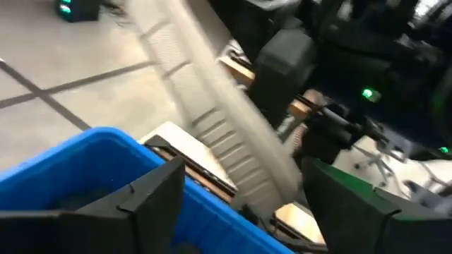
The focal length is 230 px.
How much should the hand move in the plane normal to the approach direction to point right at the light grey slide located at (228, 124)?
left by 1.0 centimetres, then up by 2.7 centimetres

